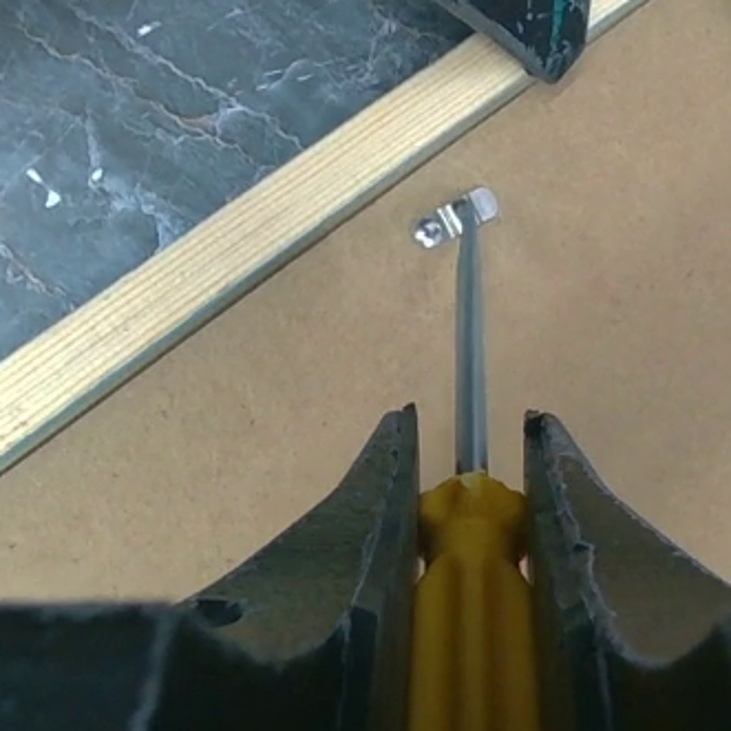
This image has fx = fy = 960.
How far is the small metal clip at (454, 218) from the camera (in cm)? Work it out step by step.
Real span ~ 2.1 cm
Endpoints: (416, 238), (495, 198)
Apparent span = sqrt((495 - 416)**2 + (238 - 198)**2) = 89 px
Depth = focal length * real span / apparent span = 960 * 2.1 / 89 = 22.7 cm
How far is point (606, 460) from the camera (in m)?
0.229
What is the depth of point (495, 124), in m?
0.229
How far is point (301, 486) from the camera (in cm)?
20.4
